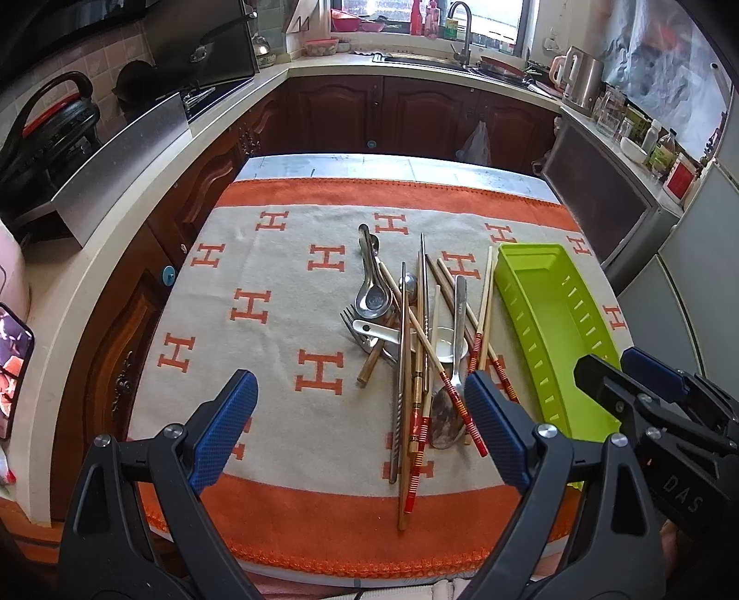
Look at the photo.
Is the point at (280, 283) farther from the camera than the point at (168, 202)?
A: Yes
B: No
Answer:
B
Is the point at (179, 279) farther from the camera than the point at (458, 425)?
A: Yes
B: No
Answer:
A
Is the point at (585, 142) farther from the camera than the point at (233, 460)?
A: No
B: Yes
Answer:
B
